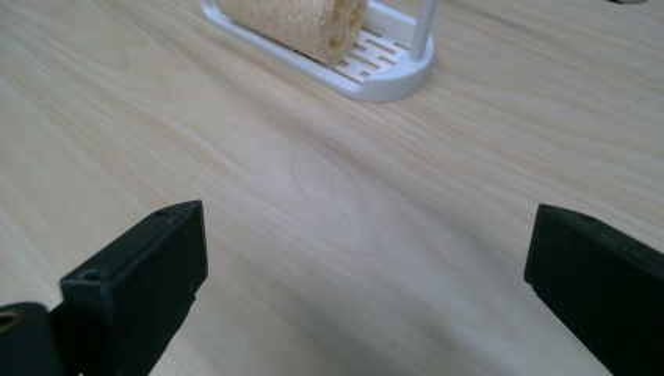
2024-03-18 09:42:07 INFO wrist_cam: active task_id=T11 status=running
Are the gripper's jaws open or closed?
The jaws are open, with a wide gap between them.
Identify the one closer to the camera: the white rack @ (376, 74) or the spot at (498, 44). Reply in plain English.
Looking at the white rack @ (376, 74) and the spot at (498, 44), the camera sits closer to the white rack @ (376, 74).
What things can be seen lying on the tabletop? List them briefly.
Tan loofah sponge, white slotted rack, part of a dark object
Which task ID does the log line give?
The task ID in the log line is T11.
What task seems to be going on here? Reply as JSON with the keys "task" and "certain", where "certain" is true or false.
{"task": "moving a loofah sponge onto or off a white rack", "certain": false}
